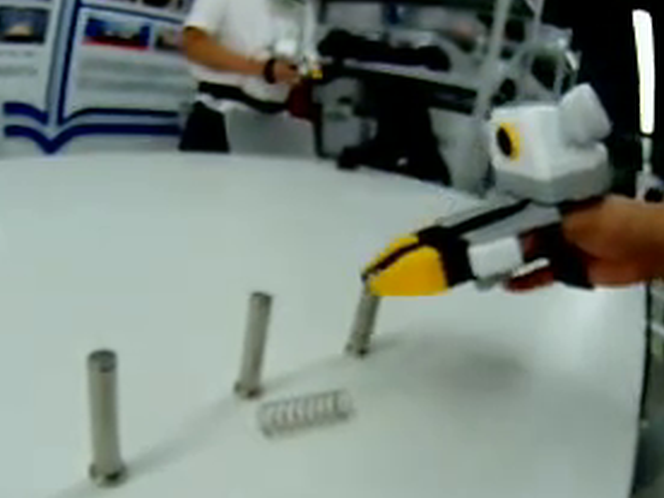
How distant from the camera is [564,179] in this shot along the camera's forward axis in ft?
0.990

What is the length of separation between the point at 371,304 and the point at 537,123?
0.164 meters

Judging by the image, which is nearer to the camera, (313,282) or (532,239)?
(532,239)

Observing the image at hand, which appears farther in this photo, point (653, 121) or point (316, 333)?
point (653, 121)

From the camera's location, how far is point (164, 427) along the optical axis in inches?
9.02

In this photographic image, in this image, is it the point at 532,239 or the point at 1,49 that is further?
the point at 1,49

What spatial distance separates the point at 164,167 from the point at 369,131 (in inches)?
66.66

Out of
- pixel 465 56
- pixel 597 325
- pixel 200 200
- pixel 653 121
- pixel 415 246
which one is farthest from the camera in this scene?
pixel 653 121

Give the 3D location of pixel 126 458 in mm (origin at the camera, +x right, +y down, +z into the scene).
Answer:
(-92, 90, 200)

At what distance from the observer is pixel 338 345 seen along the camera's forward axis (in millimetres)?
361

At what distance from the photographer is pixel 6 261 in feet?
1.285

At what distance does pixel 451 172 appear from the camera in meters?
2.526

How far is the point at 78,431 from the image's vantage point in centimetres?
20.9

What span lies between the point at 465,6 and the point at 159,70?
1638mm

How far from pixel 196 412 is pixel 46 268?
24.2 centimetres

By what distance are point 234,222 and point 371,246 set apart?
0.600 ft

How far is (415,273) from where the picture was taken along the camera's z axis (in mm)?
315

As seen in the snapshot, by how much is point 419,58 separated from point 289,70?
3.365 feet

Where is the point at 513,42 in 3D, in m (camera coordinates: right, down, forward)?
(1.140, -1.363, 2.935)

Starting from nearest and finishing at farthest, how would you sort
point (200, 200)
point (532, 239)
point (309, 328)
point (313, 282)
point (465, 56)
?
point (532, 239)
point (309, 328)
point (313, 282)
point (200, 200)
point (465, 56)

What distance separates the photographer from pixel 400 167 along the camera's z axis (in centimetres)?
243.9

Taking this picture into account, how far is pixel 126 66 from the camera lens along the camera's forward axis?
2.305 metres

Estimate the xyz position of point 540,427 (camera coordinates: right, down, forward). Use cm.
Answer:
(14.0, 11.2, 30.2)
